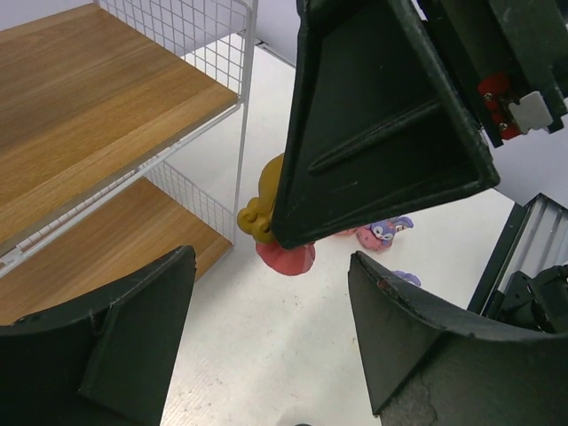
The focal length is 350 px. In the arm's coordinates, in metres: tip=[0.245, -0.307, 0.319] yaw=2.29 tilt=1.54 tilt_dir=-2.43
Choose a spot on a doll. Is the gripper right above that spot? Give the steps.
Doll: pixel (253, 219)
Spot straight below the gripper: (270, 257)
Offset right in the picture ≈ -0.009 m
Offset up in the picture ≈ 0.011 m
Picture right, in the arm's axes = (cos(yaw), sin(yaw)) = (cos(2.29), sin(2.29)) = (-0.659, 0.752)
Picture up, in the arm's axes = (-sin(yaw), cos(yaw)) = (-0.752, -0.659)
Move = offset right * picture right + offset up * picture up = -0.009 * (-0.659, 0.752) + 0.011 * (-0.752, -0.659) = (-0.002, -0.014) m
Target = tip + move = (0.245, -0.307) + (-0.002, -0.014) = (0.243, -0.321) m
Length of the move = sqrt((-0.002)^2 + (-0.014)^2) = 0.014 m
Lined up (within 0.02 m)? 0.014 < 0.02, so yes
